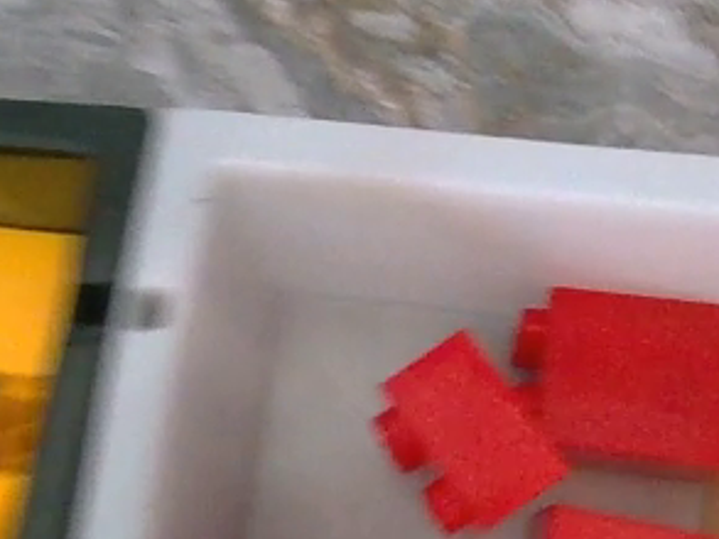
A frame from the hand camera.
- So how far away from us is the white bin at column 504, row 177 in this picture in millimeters? Answer in a sentence.
- The camera sees the white bin at column 504, row 177 at a depth of 152 mm.
- What depth does the camera see point column 565, row 60 at in millimeters? Answer in a sentence.
- From where the picture was taken, point column 565, row 60 is about 243 mm away.
- Which is the closer of the two, point column 506, row 18 or point column 3, row 167? Answer in a sentence.
- Of the two, point column 506, row 18 and point column 3, row 167, the one nearest the camera is point column 3, row 167.
- Between the white bin at column 504, row 177 and point column 506, row 18, how far is it in millimeters? Answer in a sentence.
- The direct distance between point column 506, row 18 and the white bin at column 504, row 177 works out to 109 mm.
